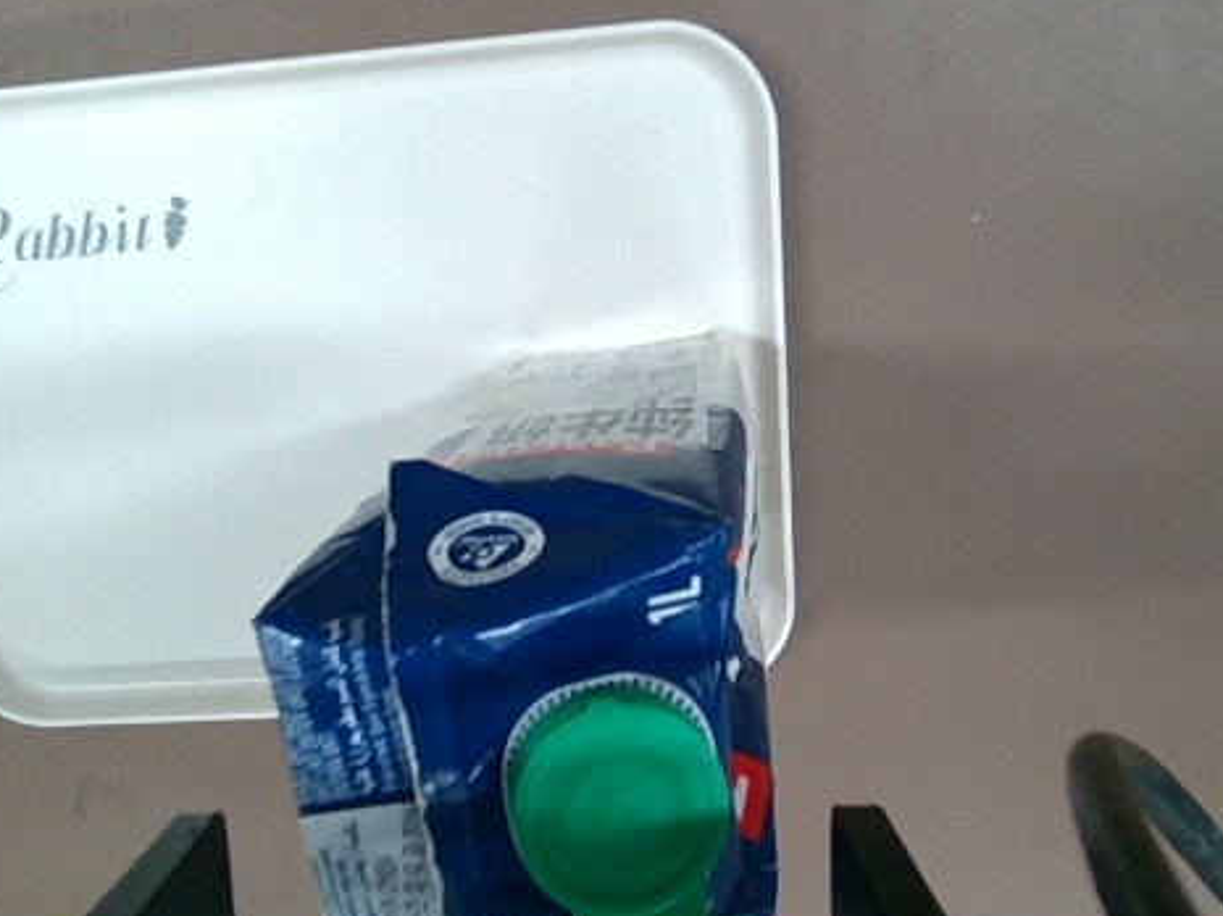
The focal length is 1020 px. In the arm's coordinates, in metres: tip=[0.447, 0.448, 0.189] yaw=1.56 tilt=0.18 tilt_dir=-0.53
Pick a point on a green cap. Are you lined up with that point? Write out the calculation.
Green cap: at (616, 814)
Spot straight below the gripper: (531, 825)
Error right in the image ≈ 0.015 m
Error up in the image ≈ 0.019 m
Image right, in the arm's axes = (cos(yaw), sin(yaw)) = (cos(1.56), sin(1.56)) = (0.011, 1.000)
Image up, in the arm's axes = (-sin(yaw), cos(yaw)) = (-1.000, 0.011)
Move = error right × image right + error up × image up = 0.015 × (0.011, 1.000) + 0.019 × (-1.000, 0.011) = (-0.019, 0.015) m
Target = tip + move = (0.447, 0.448) + (-0.019, 0.015) = (0.428, 0.463) m
Distance to move = √((-0.019)² + 0.015²) = 0.024 m
Lined up (within 0.02 m)? 0.024 ≥ 0.02, so no
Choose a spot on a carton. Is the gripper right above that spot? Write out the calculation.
Carton: at (514, 609)
Spot straight below the gripper: (531, 825)
Error right in the image ≈ 0.001 m
Error up in the image ≈ 0.044 m
Image right, in the arm's axes = (cos(yaw), sin(yaw)) = (cos(1.56), sin(1.56)) = (0.011, 1.000)
Image up, in the arm's axes = (-sin(yaw), cos(yaw)) = (-1.000, 0.011)
Move = error right × image right + error up × image up = 0.001 × (0.011, 1.000) + 0.044 × (-1.000, 0.011) = (-0.044, 0.001) m
Target = tip + move = (0.447, 0.448) + (-0.044, 0.001) = (0.403, 0.449) m
Distance to move = √((-0.044)² + 0.001²) = 0.044 m
Lined up (within 0.02 m)? 0.044 ≥ 0.02, so no
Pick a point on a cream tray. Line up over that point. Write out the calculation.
Cream tray: at (277, 343)
Spot straight below the gripper: (531, 825)
Error right in the image ≈ -0.110 m
Error up in the image ≈ 0.049 m
Image right, in the arm's axes = (cos(yaw), sin(yaw)) = (cos(1.56), sin(1.56)) = (0.011, 1.000)
Image up, in the arm's axes = (-sin(yaw), cos(yaw)) = (-1.000, 0.011)
Move = error right × image right + error up × image up = -0.110 × (0.011, 1.000) + 0.049 × (-1.000, 0.011) = (-0.050, -0.109) m
Target = tip + move = (0.447, 0.448) + (-0.050, -0.109) = (0.397, 0.339) m
Distance to move = √((-0.050)² + (-0.109)²) = 0.120 m
Lined up already (within 0.02 m)? 0.120 ≥ 0.02, so no
